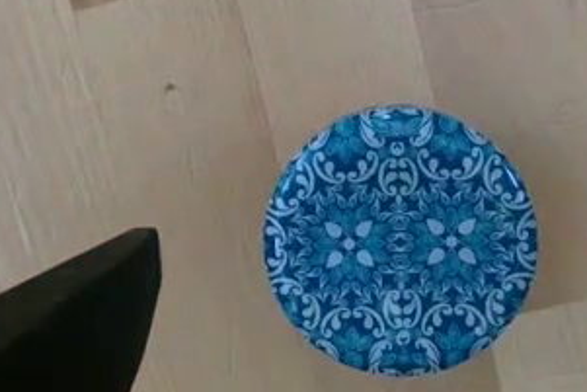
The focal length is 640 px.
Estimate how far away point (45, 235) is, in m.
0.187
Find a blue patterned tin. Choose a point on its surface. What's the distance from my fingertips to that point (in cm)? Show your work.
Where the fingertips would meet: pixel (393, 262), depth ~ 10.9 cm
Blue patterned tin: pixel (402, 236), depth ~ 14.0 cm
Ahead = object depth - fingertip depth = 14.0 - 10.9 = 3.1 cm
Right of the fingertips ~ 0.5 cm
Down from the fingertips ~ 0.0 cm
Distance = sqrt(ahead**2 + right**2 + down**2) = sqrt(3.1**2 + 0.5**2 + 0.0**2) = 3.1 cm
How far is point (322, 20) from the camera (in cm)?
17.6
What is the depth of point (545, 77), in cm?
17.2
